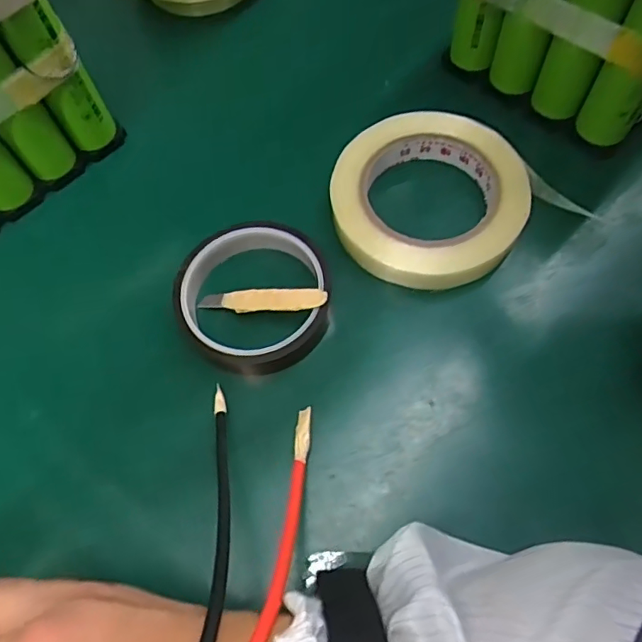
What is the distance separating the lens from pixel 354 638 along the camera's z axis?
202 mm

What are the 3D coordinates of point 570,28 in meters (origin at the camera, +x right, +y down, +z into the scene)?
(0.145, -0.169, 0.320)

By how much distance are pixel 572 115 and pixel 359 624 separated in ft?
1.091

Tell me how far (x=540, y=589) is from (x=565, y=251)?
0.667 ft

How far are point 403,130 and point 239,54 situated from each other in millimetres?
188

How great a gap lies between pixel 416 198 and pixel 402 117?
52 millimetres

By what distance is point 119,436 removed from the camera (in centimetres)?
31.3

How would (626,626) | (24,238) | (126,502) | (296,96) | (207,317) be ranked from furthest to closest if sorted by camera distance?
1. (296,96)
2. (24,238)
3. (207,317)
4. (126,502)
5. (626,626)

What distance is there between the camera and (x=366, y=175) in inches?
13.63

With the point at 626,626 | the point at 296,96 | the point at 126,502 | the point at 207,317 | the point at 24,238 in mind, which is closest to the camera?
the point at 626,626

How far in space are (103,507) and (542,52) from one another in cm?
37.6

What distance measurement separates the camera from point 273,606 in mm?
214

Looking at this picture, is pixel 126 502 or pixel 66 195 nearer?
pixel 126 502

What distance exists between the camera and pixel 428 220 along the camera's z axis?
0.338 meters

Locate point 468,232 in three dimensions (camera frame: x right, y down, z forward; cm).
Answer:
(8.8, -5.3, 33.0)

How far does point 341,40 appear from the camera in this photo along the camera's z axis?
425 millimetres

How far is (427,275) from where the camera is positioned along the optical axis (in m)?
0.316

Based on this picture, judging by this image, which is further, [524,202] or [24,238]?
[24,238]

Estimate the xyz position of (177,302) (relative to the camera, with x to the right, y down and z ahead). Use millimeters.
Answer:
(-82, -11, 317)

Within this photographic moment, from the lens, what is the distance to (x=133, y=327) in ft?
1.154

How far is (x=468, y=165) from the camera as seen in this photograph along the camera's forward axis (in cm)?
36.0

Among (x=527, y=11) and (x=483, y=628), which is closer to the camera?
(x=483, y=628)

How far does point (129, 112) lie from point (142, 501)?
29.9 cm
